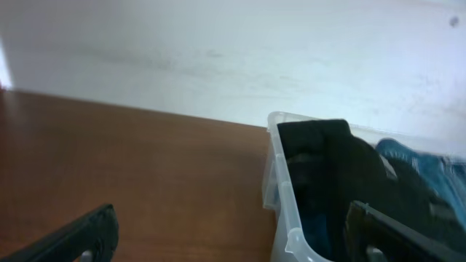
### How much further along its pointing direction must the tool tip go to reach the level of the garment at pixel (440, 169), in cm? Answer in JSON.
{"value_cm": 23.0}

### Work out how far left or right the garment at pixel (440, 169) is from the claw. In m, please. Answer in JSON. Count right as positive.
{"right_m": 0.322}

